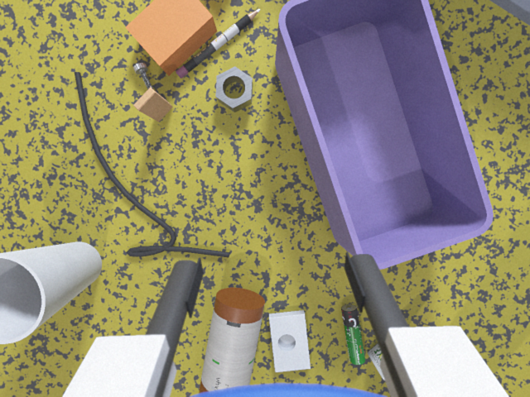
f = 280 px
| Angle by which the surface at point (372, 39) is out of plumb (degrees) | 90° |
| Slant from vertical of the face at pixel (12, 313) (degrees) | 7° |
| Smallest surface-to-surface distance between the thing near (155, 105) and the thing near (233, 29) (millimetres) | 30mm |
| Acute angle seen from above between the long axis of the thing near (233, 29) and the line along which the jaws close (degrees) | 36° |
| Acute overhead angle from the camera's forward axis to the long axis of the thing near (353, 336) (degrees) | 9° |
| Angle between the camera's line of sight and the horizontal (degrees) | 87° |
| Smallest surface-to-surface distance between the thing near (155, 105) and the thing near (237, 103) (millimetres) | 53mm |
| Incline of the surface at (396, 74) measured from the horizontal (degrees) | 89° |
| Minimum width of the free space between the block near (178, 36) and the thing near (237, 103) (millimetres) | 44mm |
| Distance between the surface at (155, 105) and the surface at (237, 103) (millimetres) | 85mm |
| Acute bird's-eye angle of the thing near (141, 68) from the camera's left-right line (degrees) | 65° |
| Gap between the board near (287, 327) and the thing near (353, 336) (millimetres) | 44mm |
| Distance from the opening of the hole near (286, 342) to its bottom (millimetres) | 8mm |
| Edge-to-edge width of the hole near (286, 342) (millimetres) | 21mm |
